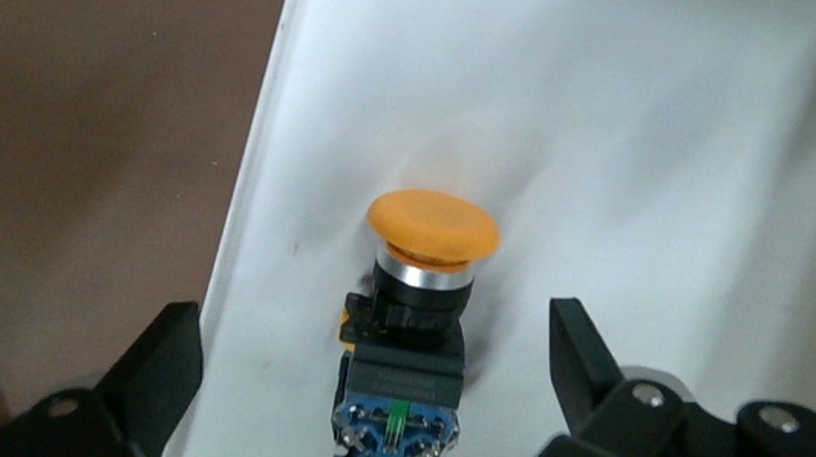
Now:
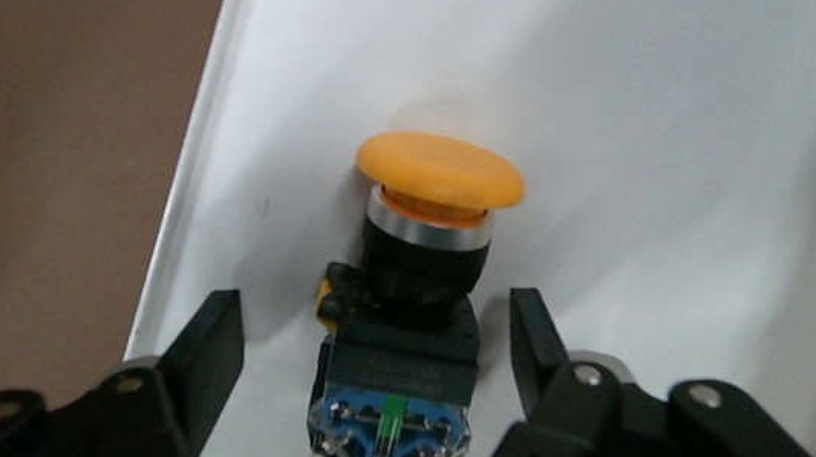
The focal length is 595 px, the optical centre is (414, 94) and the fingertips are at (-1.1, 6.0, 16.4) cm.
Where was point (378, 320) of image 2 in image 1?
[385, 343]
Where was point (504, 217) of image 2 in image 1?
[488, 255]
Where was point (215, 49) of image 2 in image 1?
[254, 128]
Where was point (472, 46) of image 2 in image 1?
[460, 116]
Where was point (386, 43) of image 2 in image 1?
[391, 116]
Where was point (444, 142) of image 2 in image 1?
[438, 198]
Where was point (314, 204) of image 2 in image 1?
[334, 244]
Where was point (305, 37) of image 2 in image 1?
[325, 113]
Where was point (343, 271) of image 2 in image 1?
[358, 300]
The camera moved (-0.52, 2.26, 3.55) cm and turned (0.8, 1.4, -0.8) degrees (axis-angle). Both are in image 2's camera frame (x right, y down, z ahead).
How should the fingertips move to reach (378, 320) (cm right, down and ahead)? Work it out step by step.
In image 1: (385, 343)
Lens distortion: small
With the camera's turn undone = (385, 343) rotated by (-0.8, -1.4, 0.8) degrees = (367, 353)
Disparity in y = 353 - 320 = 33 px
Pixels from centre = 353 - 94 = 259 px
Depth = (focal length * move down - pixels from centre * move ahead) / disparity = (595 * 2.26 - 259 * 3.55) / 33 = (1344.7 - 919.45) / 33 = 425.25 / 33 = 12.9 cm
Right of the camera = (x - centre x) * depth / focal length = (378 - 414) * 12.9 / 595 = -0.8 cm
Down from the camera = (y - centre y) * depth / focal length = (320 - 94) * 12.9 / 595 = 4.9 cm
Offset = (right, down, depth) - fingertips = (-0.8, 4.9, 12.9) - (-1.1, 6.0, 16.4) = (0.3, -1.1, -3.5) cm
Would closing now pinch that exact spot? maybe
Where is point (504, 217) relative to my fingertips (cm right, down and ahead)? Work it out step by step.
In image 1: (488, 255)
Lens distortion: small
With the camera's turn undone = (488, 255) rotated by (-0.8, -1.4, 0.8) degrees = (471, 264)
Disparity in y = 264 - 217 = 47 px
Pixels from centre = 264 - 94 = 170 px
Depth = (focal length * move down - pixels from centre * move ahead) / disparity = (595 * 2.26 - 170 * 3.55) / 47 = (1344.7 - 603.5) / 47 = 741.2 / 47 = 15.8 cm
Right of the camera = (x - centre x) * depth / focal length = (504 - 414) * 15.8 / 595 = 2.4 cm
Down from the camera = (y - centre y) * depth / focal length = (217 - 94) * 15.8 / 595 = 3.3 cm
Offset = (right, down, depth) - fingertips = (2.4, 3.3, 15.8) - (-1.1, 6.0, 16.4) = (3.5, -2.7, -0.6) cm
Would closing now pinch that exact spot? no
